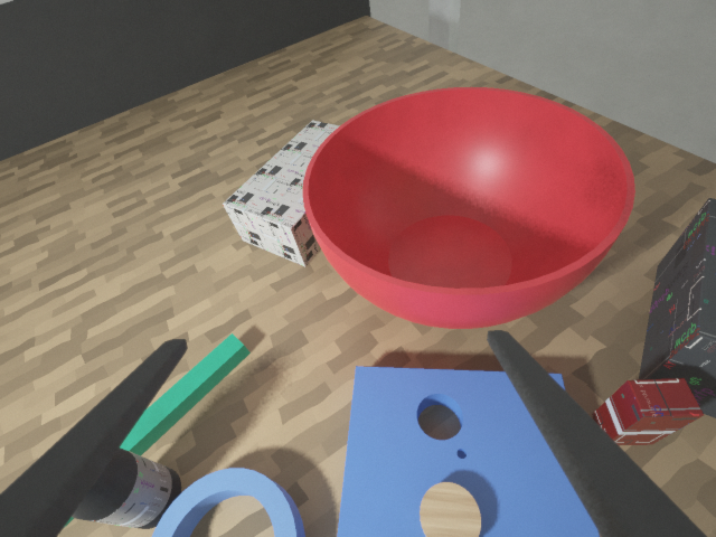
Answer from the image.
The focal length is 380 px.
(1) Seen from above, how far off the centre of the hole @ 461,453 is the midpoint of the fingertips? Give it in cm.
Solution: Approx. 5.4 centimeters
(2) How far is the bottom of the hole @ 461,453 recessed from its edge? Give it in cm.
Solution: Approx. 0.6 centimeters
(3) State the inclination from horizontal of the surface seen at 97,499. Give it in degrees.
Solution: Approx. 68 deg
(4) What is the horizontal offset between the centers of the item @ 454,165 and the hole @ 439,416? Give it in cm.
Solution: Approx. 17.2 centimeters
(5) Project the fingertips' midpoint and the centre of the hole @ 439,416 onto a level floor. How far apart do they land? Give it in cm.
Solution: Approx. 5.3 centimeters
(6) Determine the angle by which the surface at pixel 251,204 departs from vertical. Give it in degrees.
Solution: Approx. 90 deg
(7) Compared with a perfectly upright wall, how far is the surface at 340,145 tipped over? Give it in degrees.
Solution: Approx. 3 deg
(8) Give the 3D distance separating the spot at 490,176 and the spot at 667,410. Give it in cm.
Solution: Approx. 27.1 centimeters
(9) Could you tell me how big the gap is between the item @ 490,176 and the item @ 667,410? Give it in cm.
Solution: Approx. 6.4 centimeters
